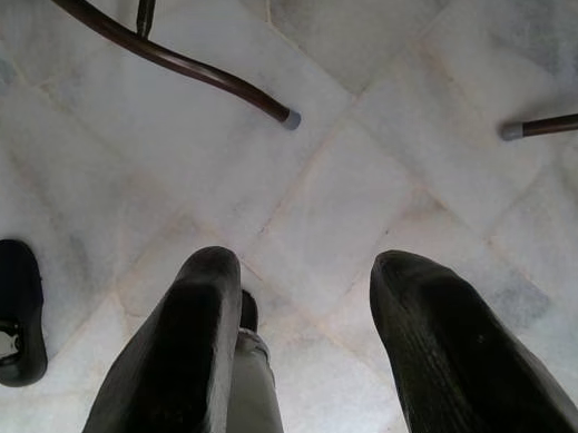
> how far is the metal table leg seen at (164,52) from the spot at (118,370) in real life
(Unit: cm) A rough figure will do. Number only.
52
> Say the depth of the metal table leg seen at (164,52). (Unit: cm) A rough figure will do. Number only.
52
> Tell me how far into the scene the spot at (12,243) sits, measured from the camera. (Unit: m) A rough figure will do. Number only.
0.60
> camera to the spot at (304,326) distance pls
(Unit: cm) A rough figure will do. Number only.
64
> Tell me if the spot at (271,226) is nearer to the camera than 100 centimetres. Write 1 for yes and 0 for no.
1
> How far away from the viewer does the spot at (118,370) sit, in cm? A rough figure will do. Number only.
7
